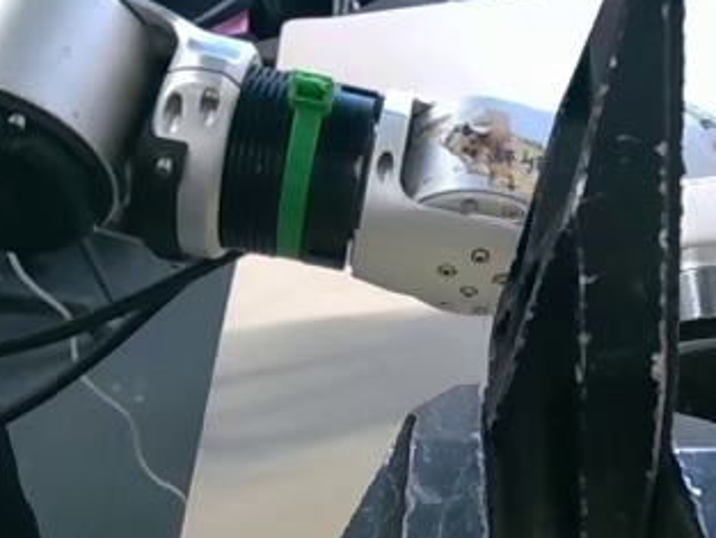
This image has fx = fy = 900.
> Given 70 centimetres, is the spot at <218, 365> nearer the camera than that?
Yes
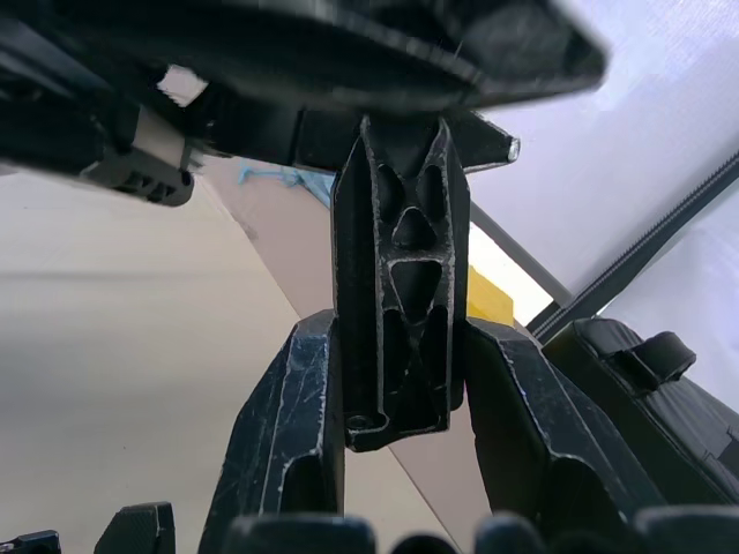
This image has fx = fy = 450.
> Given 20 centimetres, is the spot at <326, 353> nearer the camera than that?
Yes
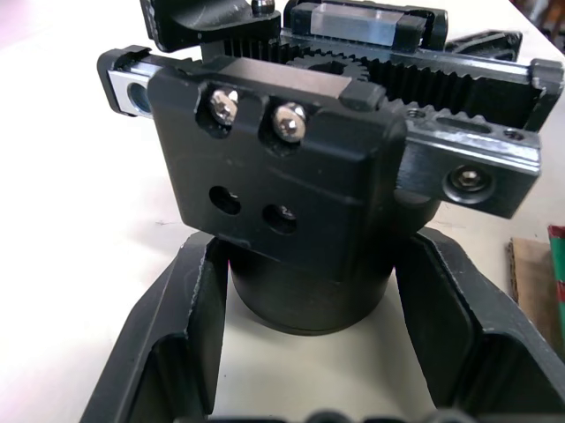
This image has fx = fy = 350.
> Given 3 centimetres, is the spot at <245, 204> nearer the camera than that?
No
